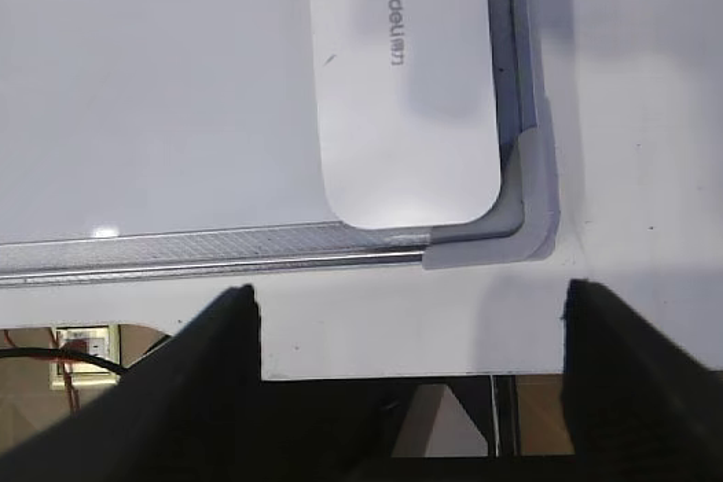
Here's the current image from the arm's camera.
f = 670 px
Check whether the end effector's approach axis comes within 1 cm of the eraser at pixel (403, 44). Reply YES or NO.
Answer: NO
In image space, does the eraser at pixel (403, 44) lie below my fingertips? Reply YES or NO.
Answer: NO.
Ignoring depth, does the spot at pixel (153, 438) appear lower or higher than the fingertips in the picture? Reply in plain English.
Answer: In the picture, the spot at pixel (153, 438) appears lower than the fingertips.
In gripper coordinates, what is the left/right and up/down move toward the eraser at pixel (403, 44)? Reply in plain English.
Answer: Shift 0.1 cm right and 2.2 cm up.
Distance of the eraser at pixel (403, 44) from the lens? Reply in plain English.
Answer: Roughly 23.1 cm.
